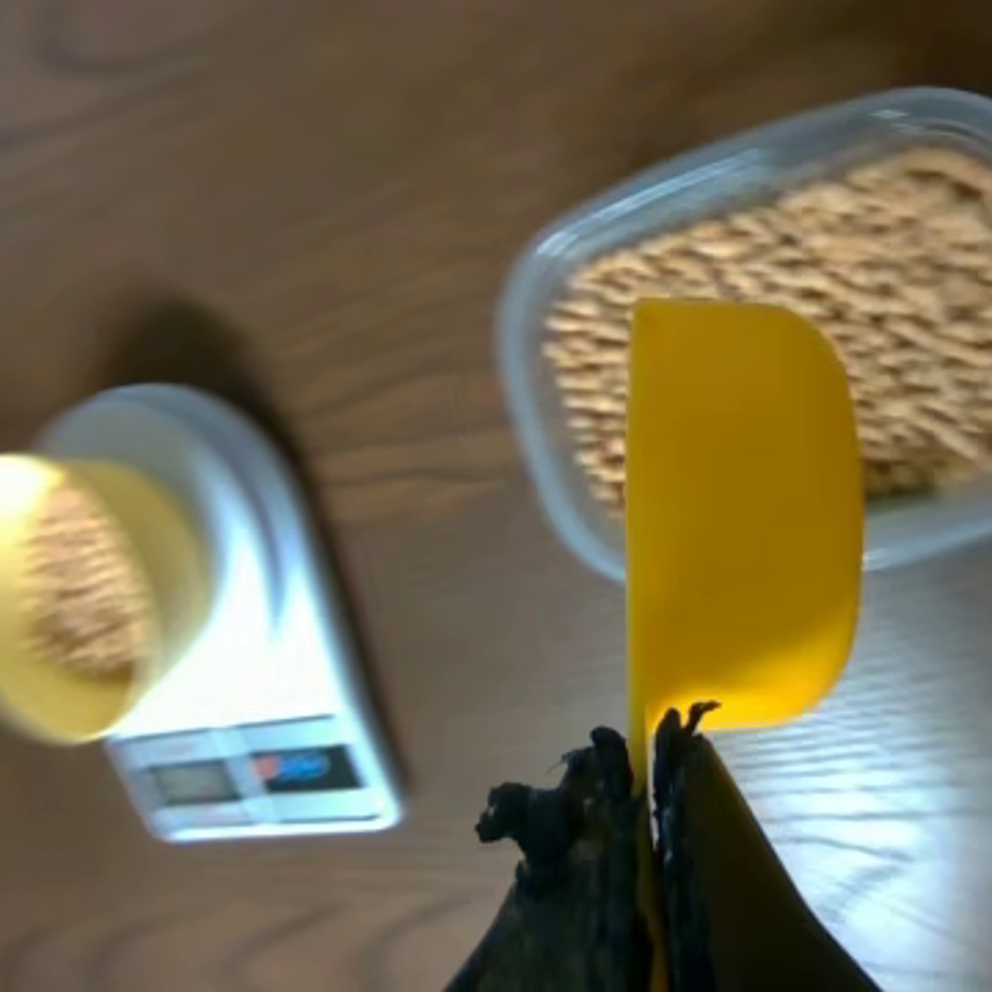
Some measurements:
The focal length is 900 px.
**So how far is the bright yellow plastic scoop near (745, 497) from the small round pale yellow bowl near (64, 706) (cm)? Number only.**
37.5

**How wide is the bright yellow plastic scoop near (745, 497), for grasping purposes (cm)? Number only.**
3.1

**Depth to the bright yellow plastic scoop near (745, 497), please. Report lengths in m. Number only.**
0.115

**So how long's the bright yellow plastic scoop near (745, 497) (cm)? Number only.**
5.6

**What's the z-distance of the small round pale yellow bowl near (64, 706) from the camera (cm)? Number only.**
37.8

